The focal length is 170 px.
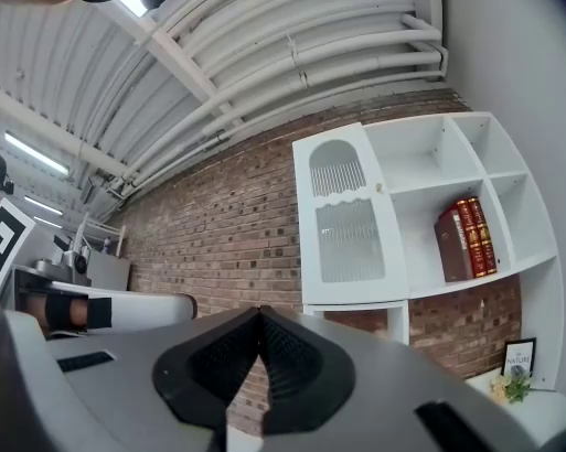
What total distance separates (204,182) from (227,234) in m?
0.66

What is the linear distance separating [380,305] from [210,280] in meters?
0.99

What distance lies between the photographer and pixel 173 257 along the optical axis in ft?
4.10

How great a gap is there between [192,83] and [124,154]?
1.71 meters

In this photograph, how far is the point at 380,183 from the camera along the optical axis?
50.0 cm

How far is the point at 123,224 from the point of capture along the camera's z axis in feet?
6.87

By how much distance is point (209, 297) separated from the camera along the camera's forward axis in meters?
0.99

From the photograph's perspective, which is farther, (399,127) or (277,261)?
(277,261)

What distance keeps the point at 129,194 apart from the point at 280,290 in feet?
8.68

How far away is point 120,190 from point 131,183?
17.62 inches

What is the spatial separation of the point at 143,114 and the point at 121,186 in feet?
4.14

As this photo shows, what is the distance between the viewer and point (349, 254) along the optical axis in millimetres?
483

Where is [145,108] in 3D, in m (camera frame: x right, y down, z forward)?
(-1.401, -1.250, 1.177)

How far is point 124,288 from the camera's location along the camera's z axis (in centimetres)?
133.4

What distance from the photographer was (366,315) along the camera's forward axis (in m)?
0.66

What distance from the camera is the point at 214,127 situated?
1180mm

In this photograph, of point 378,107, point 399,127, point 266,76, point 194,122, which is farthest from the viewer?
point 194,122

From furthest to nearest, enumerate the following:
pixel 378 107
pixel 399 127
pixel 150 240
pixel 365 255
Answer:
pixel 150 240 > pixel 378 107 > pixel 399 127 > pixel 365 255

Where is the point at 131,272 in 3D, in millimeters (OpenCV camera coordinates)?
(-1813, 575, 1504)

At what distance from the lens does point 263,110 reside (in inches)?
46.17

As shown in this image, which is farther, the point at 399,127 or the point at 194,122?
the point at 194,122

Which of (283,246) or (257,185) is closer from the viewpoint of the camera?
(283,246)

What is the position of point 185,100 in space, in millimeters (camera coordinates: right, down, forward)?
(-911, -1233, 1230)
